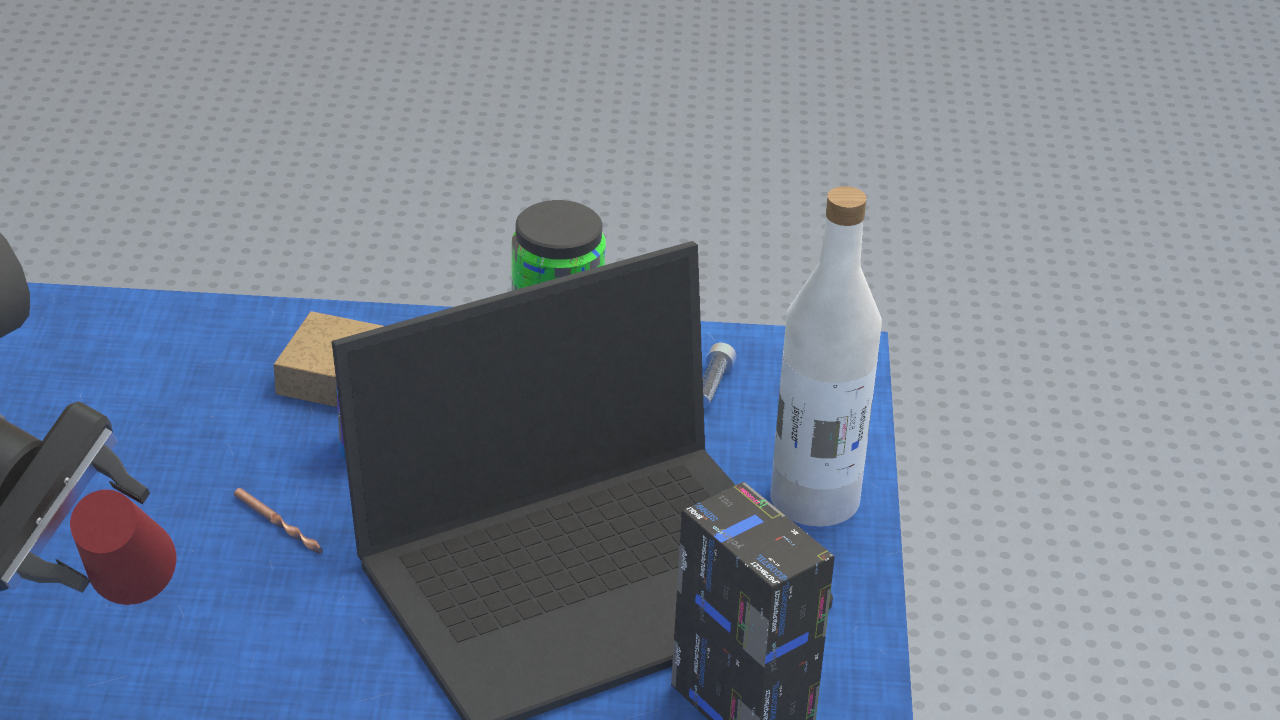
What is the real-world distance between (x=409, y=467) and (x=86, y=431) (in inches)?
11.63

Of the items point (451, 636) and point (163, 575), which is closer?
point (163, 575)

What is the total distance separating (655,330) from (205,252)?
2093 mm

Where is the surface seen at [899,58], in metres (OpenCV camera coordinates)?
(0.501, -0.582, 4.482)

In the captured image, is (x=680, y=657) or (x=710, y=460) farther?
(x=710, y=460)

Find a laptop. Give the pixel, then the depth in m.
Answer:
(533, 479), 1.913 m

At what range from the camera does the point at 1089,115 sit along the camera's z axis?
433.4cm

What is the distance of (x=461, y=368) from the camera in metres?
1.834

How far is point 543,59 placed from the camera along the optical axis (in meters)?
4.428

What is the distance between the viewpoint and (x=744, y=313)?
148.90 inches

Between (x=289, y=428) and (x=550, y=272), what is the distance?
0.263m

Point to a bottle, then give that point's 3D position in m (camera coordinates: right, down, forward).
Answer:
(827, 377), at (0.149, 0.014, 1.839)

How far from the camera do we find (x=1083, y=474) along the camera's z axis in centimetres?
348.0

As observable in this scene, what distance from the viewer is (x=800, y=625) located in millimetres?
1655

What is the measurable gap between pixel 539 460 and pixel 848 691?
1.064 ft

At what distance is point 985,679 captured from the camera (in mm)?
3121

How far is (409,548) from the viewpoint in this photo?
187.3 centimetres

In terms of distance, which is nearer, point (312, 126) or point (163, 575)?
point (163, 575)

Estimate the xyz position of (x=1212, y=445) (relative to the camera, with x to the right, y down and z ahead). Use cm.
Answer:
(87.5, 13.1, 354.8)
